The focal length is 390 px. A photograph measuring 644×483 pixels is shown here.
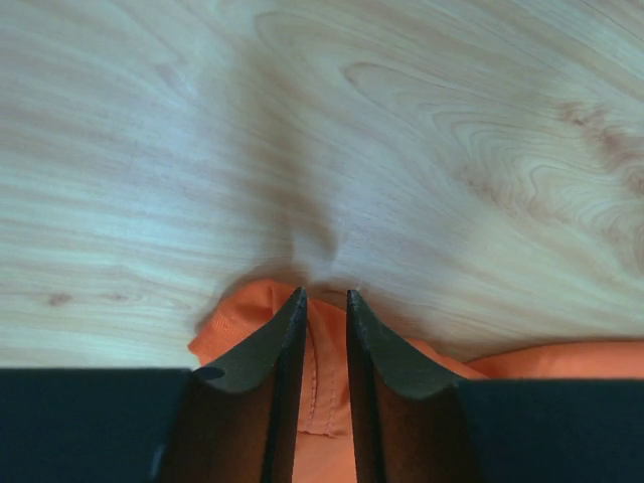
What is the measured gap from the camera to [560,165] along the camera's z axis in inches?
6.23

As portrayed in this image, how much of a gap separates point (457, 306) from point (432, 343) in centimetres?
2.5

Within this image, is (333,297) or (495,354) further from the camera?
(495,354)

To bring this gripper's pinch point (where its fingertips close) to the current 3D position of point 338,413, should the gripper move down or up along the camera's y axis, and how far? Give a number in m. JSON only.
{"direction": "down", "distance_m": 0.050}

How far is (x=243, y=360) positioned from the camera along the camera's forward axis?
0.081 meters

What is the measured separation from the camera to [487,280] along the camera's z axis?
0.183m

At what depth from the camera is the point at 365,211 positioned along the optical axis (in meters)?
0.155

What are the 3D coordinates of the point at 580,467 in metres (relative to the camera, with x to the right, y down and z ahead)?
(0.018, 0.016, 0.029)

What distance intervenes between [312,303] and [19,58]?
12.3 cm

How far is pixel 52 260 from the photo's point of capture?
14.5cm

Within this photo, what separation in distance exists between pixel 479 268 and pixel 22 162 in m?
0.181

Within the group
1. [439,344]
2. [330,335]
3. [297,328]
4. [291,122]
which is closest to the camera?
[297,328]

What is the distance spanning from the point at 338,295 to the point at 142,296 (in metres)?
0.081

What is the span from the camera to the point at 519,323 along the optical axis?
0.661ft

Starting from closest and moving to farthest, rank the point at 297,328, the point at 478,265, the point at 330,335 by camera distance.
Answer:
the point at 297,328 → the point at 330,335 → the point at 478,265

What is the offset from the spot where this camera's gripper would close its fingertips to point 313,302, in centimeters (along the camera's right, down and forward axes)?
(-0.5, 0.3, 1.2)

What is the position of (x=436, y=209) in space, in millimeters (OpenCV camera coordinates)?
(44, -14, 160)

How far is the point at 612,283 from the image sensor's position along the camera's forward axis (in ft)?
0.647

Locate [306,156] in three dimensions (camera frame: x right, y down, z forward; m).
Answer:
(-0.008, -0.031, 0.140)

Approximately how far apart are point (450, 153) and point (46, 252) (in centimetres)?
15.5

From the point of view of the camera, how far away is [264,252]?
157 mm

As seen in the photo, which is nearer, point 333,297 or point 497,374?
point 333,297

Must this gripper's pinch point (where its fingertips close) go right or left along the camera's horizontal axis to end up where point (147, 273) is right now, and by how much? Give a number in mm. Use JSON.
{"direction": "left", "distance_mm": 70}

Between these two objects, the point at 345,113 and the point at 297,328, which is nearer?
the point at 297,328

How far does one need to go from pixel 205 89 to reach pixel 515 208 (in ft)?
0.426

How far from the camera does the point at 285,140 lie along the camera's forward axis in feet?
0.448

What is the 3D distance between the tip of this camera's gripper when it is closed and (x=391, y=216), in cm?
4.2
